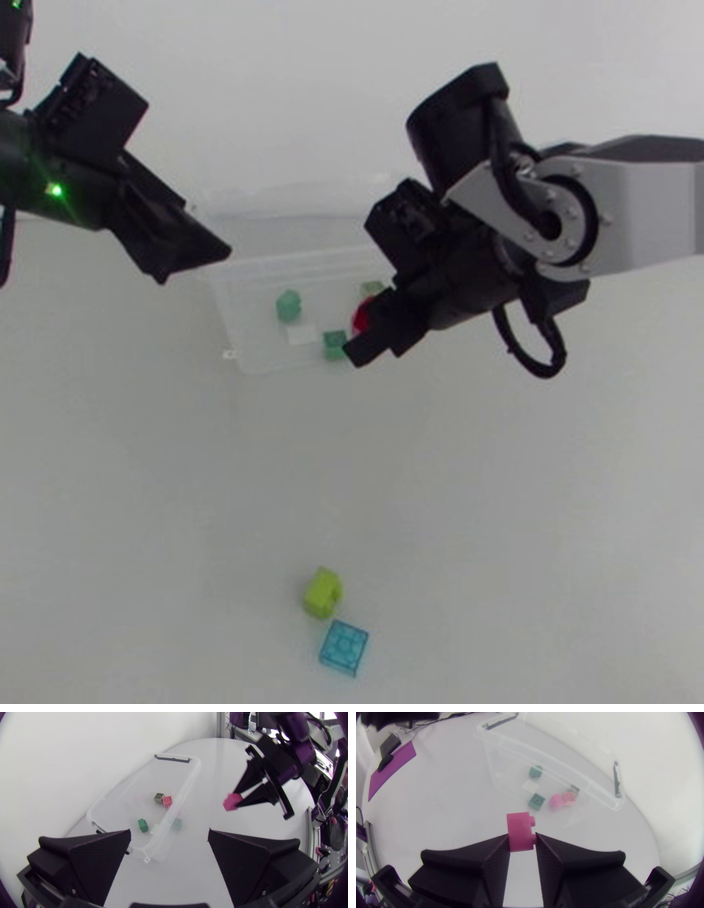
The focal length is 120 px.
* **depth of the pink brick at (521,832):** 0.10 m
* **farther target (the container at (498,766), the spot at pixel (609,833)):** the spot at pixel (609,833)
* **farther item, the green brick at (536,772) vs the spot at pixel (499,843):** the green brick at (536,772)
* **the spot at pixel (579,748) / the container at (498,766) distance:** 0.21 m
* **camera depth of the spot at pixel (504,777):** 0.26 m
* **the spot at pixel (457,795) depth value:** 0.30 m
